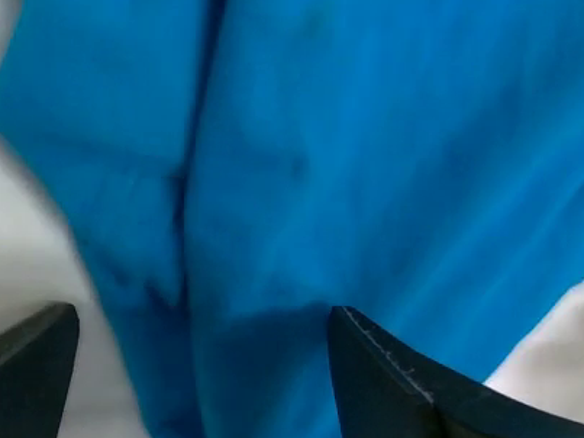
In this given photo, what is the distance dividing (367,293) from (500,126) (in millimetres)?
66

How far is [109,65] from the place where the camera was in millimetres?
116

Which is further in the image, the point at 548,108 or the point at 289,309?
the point at 548,108

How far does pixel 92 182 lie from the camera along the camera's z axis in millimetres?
125

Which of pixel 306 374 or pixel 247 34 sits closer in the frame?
pixel 247 34

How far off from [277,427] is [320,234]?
0.053 metres

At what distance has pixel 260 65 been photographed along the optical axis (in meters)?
0.130

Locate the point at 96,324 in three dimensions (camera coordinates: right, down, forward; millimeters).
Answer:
(-52, 28, 146)

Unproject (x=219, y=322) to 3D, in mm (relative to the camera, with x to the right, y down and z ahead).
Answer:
(-19, 27, 144)

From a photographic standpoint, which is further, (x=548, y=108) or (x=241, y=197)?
(x=548, y=108)

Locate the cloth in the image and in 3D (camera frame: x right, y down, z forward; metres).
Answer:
(203, 395), at (-0.023, 0.047, 0.147)

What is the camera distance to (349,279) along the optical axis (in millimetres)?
165

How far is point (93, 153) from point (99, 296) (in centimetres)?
4.0

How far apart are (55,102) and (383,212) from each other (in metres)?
0.096

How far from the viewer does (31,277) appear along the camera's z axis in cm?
13.1

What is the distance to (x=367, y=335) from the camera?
4.71 inches

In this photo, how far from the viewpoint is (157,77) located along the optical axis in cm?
12.3

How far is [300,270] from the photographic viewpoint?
0.494 ft
